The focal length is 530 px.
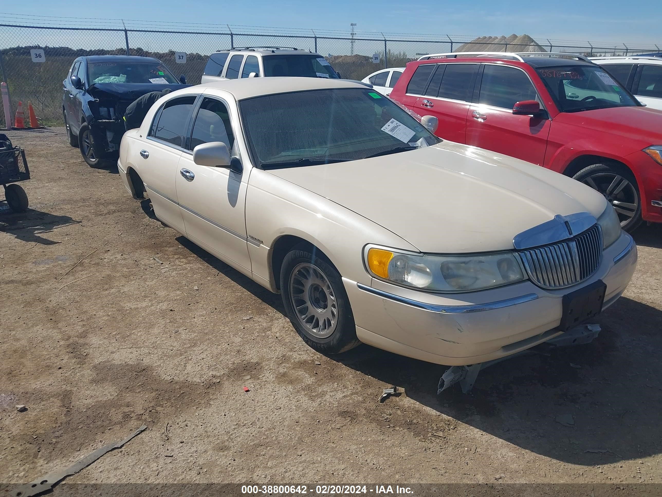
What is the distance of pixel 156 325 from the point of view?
4016mm

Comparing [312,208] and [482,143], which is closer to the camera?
[312,208]

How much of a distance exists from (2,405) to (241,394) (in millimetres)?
1403

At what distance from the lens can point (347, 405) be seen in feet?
10.0

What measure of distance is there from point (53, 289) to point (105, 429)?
220cm

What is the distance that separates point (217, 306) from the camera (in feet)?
14.2

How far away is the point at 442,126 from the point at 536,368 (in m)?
4.33

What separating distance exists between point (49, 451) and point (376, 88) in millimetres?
10354

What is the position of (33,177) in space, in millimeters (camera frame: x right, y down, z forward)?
(-4829, -1146, 8664)

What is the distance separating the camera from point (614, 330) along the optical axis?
375 cm

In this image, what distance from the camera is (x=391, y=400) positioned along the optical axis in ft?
10.1

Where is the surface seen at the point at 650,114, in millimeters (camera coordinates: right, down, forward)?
(3514, -1476, 5859)

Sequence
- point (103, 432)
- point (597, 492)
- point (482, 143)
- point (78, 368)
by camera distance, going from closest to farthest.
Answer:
point (597, 492) → point (103, 432) → point (78, 368) → point (482, 143)

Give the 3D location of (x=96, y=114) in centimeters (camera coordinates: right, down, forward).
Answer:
(-388, -221, 882)

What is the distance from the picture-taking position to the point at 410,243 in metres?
2.78

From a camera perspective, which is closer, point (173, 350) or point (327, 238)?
point (327, 238)

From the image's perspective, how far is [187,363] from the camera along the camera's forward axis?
3.52 metres

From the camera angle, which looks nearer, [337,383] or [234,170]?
[337,383]

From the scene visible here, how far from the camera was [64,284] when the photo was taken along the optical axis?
4742 millimetres

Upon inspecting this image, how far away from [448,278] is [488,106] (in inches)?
176

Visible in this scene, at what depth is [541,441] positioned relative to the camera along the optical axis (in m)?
2.72

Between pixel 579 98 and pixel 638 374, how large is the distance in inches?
159

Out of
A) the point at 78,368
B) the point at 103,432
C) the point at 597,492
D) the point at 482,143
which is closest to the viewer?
the point at 597,492
